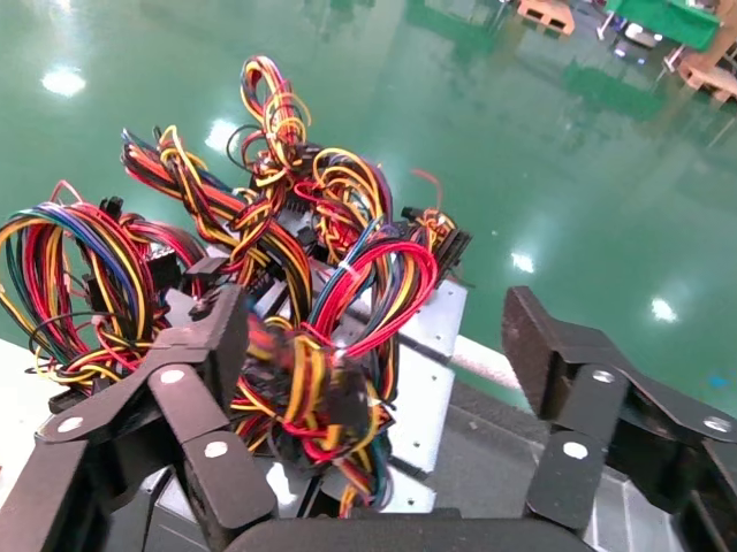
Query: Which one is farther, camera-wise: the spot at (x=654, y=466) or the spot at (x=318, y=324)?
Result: the spot at (x=318, y=324)
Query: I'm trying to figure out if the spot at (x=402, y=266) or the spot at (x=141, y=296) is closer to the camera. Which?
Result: the spot at (x=141, y=296)
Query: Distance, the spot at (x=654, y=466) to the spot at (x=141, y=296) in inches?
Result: 8.5 inches
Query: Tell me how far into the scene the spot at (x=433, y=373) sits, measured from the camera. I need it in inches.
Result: 13.5 inches
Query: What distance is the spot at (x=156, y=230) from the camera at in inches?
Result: 12.2 inches
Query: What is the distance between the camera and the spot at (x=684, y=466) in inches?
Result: 3.8 inches
